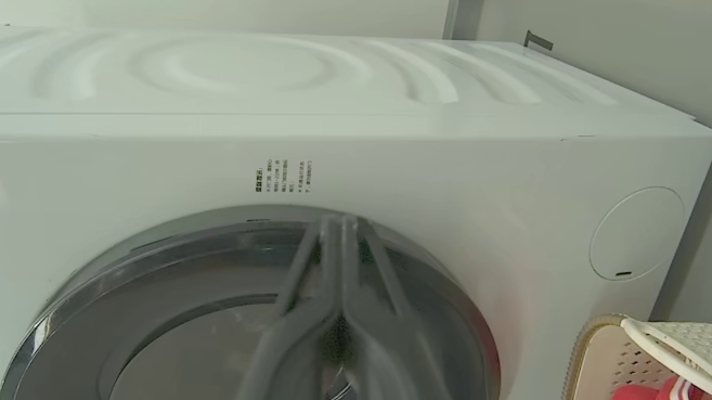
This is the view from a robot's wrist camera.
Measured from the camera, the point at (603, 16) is 73 centimeters away.
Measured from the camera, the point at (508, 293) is 50 centimeters away.
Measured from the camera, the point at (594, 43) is 75 centimeters away.
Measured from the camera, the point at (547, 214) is 47 centimeters away.
